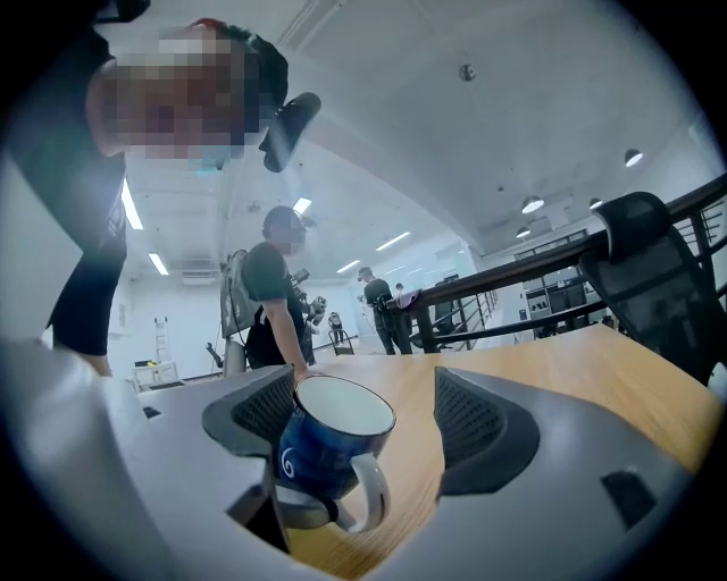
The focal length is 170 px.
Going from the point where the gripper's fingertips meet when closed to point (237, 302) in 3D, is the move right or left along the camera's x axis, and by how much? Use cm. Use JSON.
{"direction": "left", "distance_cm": 53.7}

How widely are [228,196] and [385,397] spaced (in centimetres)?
381.8

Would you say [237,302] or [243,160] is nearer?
[237,302]

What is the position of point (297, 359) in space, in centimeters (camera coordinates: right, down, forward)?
(-26.2, 28.6, 62.2)

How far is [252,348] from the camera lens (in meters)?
0.683

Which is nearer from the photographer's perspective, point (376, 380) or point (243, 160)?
point (376, 380)

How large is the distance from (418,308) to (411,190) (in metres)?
1.574

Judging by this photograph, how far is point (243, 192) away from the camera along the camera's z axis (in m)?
2.554

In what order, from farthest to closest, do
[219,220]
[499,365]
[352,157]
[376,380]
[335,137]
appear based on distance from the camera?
1. [219,220]
2. [352,157]
3. [335,137]
4. [376,380]
5. [499,365]

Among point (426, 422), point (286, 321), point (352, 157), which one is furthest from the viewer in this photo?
point (352, 157)

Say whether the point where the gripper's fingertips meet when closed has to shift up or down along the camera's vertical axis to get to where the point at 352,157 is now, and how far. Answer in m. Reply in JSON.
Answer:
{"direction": "up", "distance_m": 1.098}

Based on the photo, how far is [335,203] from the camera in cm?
373.3

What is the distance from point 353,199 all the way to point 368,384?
13.231 feet

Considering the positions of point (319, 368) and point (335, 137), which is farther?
point (335, 137)

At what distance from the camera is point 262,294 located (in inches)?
24.43

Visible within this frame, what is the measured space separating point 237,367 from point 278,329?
0.953 feet

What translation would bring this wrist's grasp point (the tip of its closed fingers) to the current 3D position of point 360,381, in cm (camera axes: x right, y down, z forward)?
(-0.2, 26.5, 42.1)

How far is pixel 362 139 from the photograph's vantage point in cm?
104.7

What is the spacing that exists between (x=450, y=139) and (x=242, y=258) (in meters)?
3.339

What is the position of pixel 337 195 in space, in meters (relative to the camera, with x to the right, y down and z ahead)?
(-0.565, -2.026, 3.521)

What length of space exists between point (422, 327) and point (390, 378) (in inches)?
14.88

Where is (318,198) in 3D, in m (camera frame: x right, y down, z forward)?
(-0.979, -1.945, 3.439)

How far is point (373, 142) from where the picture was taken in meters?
1.096

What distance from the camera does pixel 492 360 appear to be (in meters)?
0.393

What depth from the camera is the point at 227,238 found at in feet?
11.481

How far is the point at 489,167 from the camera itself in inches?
101.99

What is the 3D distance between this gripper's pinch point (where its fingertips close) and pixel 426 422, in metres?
0.264
